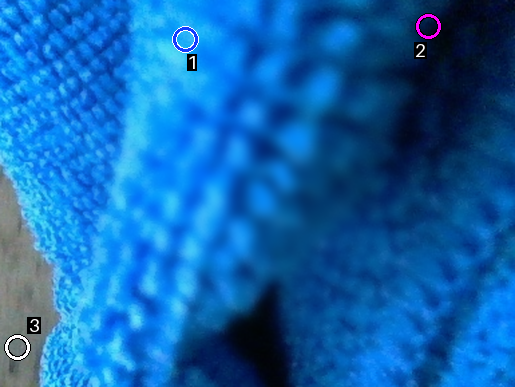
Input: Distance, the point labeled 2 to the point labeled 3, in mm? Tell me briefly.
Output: Around 96 mm, point to point.
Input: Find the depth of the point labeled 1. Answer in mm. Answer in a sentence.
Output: It's about 46 mm away.
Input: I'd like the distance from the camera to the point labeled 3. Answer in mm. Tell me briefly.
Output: Somewhere near 104 mm.
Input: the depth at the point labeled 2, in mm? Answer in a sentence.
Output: It's roughly 48 mm from the lens.
